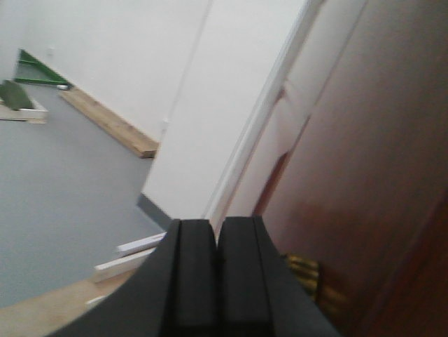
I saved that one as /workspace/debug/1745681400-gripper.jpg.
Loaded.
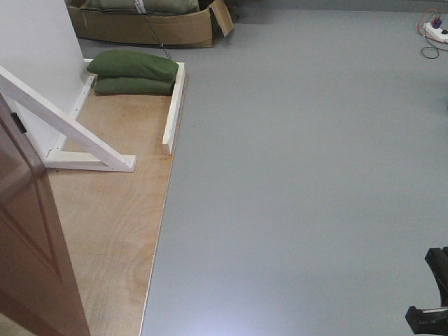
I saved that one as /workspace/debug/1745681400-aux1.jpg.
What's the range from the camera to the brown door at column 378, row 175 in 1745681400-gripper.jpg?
176 mm

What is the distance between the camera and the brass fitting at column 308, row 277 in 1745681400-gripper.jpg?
201 mm

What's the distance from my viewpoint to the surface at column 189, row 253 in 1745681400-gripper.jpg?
94 mm

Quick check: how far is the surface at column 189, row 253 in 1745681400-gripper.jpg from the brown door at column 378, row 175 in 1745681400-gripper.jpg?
122 mm

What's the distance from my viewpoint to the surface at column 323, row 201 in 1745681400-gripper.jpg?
237 mm

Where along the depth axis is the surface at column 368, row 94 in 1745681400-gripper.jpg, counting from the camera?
228 mm

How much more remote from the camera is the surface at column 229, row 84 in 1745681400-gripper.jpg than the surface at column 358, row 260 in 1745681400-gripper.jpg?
1816 mm

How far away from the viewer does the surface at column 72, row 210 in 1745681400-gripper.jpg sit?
2212 mm

